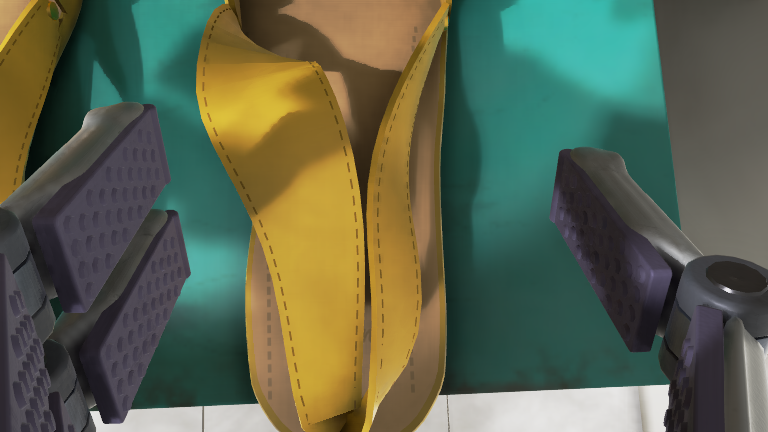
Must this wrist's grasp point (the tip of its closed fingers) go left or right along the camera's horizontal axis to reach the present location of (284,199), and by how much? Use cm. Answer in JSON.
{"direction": "left", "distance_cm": 2.2}

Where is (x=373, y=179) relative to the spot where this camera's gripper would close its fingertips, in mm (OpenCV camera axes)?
(1, -10, 33)

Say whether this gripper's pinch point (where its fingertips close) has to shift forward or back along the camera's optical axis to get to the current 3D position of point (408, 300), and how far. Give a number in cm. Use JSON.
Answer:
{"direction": "forward", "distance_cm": 3.2}

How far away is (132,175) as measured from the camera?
11.6cm

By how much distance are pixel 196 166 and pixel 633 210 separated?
0.486 feet

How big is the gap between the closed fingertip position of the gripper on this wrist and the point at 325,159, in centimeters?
3.5

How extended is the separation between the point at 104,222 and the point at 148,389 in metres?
0.11

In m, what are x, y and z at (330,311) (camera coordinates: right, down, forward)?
(-0.014, 0.025, 0.160)

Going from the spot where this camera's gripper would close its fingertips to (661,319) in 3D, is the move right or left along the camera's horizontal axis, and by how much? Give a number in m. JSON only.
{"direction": "right", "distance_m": 0.053}

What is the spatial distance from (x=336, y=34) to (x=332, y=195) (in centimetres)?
7.4

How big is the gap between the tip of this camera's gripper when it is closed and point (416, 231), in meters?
0.06

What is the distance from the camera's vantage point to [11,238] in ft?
0.28

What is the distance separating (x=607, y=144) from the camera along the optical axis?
21.5 cm

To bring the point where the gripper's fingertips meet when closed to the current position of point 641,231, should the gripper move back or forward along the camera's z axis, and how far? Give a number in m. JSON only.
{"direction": "back", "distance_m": 0.025}

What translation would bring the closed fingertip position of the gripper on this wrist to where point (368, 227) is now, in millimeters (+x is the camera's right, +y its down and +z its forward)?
(0, 3, 31)

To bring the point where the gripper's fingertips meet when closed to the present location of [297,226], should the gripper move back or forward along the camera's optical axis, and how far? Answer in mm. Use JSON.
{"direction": "forward", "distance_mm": 27}

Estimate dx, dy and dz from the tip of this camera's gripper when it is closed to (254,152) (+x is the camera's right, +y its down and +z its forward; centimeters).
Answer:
(-3.0, -1.6, 2.6)

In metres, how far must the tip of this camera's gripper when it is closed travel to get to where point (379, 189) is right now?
0.03

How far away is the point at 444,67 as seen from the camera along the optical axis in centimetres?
20.7

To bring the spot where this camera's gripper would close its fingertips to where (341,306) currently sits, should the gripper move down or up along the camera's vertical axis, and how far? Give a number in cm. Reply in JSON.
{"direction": "down", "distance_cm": 2.4}
